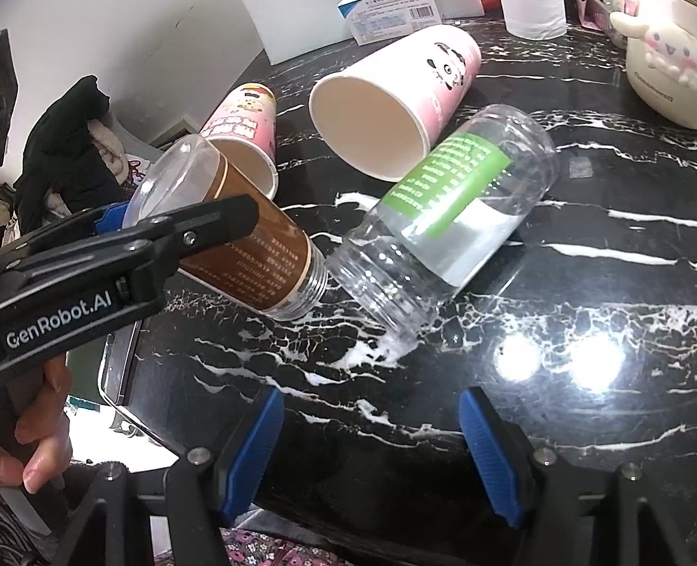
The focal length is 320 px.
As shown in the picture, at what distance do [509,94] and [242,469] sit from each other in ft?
0.992

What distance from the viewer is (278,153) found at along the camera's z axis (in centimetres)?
31.0

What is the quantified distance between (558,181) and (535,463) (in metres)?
0.175

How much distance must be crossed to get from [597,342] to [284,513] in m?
0.205

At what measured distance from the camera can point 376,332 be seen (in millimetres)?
183

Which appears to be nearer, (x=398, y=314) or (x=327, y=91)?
(x=398, y=314)

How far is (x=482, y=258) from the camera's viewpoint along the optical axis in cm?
14.1

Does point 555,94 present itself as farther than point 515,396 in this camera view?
Yes

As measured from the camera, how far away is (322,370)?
7.40 inches

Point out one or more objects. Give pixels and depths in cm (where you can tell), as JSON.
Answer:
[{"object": "brown-label jar", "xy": [247, 241]}, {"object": "black marble table", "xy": [610, 278], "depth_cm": 13.3}]

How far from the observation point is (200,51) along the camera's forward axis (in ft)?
2.100

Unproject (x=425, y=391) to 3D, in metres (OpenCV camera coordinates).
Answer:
(0.039, 0.056, 0.157)

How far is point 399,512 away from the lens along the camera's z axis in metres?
0.135

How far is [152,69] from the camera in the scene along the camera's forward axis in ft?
2.257

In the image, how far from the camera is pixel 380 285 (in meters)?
0.135

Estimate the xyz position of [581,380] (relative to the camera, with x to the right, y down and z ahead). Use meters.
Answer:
(0.113, 0.046, 0.122)

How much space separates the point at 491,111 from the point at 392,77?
0.058m

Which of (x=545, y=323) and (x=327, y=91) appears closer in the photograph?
(x=545, y=323)
